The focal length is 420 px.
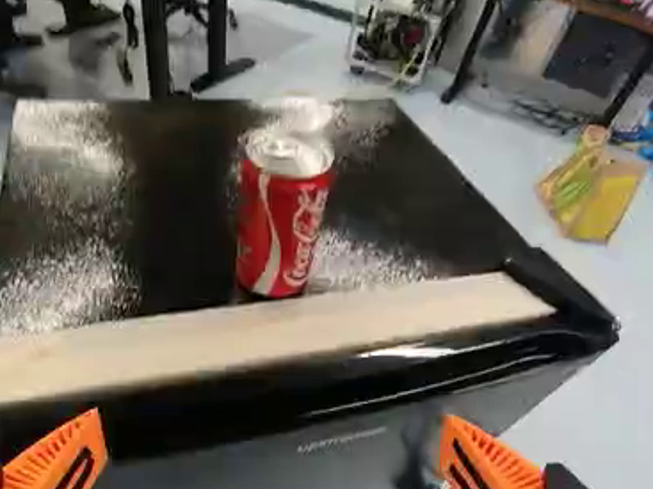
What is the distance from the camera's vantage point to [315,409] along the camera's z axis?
0.286m

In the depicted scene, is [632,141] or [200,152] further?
[632,141]

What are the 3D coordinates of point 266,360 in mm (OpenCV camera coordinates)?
(-41, 79, 281)

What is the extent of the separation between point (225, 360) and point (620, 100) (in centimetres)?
331.4

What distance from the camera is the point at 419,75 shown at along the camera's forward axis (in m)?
2.916

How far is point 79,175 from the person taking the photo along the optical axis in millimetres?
398

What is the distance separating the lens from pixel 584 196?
2110mm

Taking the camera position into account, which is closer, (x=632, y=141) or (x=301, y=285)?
(x=301, y=285)

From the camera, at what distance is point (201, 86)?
8.160 ft

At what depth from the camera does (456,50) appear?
3.275 metres

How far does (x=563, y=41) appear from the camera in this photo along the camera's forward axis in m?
3.162

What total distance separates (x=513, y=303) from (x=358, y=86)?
2740 millimetres

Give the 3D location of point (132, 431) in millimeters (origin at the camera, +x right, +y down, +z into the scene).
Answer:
(-124, 118, 241)

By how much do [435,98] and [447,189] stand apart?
2.797 metres

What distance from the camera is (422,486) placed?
0.519m

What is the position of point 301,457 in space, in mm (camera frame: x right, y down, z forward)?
(-19, 170, 315)

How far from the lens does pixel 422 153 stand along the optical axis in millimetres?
558

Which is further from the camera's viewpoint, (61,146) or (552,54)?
(552,54)

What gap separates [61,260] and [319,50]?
3.245m

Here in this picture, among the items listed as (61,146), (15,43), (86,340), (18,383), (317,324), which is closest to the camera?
(18,383)

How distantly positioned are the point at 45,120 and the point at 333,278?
1.195ft

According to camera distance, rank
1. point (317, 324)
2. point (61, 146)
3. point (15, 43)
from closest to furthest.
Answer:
point (317, 324) → point (61, 146) → point (15, 43)

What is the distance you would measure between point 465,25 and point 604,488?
2.875 m
